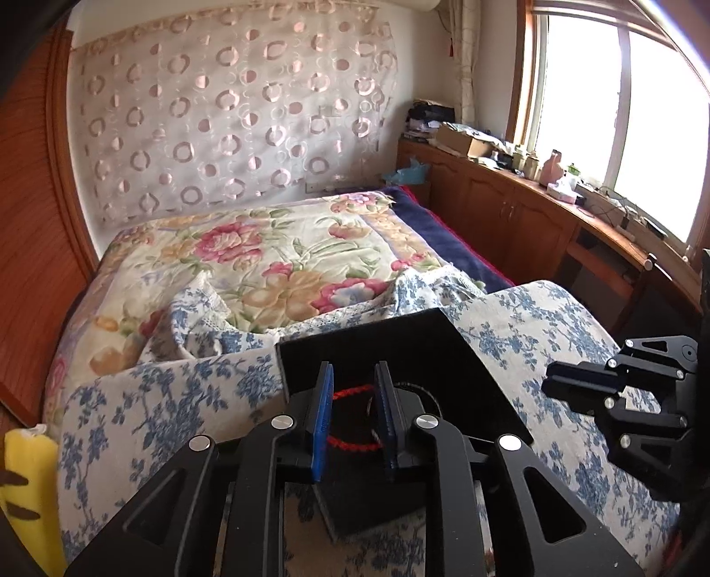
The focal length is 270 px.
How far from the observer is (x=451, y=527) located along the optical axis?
39 millimetres

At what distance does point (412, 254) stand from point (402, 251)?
0.125 feet

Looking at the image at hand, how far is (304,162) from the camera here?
1.764 metres

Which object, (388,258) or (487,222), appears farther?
(487,222)

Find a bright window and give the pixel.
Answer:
(621, 116)

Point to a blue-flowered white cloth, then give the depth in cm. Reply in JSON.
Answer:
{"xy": [147, 413], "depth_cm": 17.0}

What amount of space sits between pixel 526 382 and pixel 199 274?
2.810 ft

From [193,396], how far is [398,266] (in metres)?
0.747

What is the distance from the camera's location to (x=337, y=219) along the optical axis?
1.099 metres

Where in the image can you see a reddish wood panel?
(31,222)

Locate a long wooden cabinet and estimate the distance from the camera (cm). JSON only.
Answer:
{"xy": [510, 213], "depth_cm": 123.3}

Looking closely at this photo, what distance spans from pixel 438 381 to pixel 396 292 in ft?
1.304

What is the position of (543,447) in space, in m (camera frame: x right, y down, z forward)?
(0.163, 0.126, 0.169)

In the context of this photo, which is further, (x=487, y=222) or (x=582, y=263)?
(x=487, y=222)

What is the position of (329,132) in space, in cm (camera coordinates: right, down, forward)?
(-18.0, -120.9, 167.3)

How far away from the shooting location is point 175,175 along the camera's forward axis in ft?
4.612

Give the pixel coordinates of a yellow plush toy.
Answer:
[31,488]

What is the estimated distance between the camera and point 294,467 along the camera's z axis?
0.064 metres

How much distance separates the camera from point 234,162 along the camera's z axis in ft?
5.098

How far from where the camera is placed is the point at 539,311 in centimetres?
30.2

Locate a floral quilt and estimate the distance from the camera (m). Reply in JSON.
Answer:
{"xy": [266, 262], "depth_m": 0.837}

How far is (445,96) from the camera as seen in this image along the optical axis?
164.8 cm

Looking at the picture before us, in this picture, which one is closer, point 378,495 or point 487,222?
point 378,495
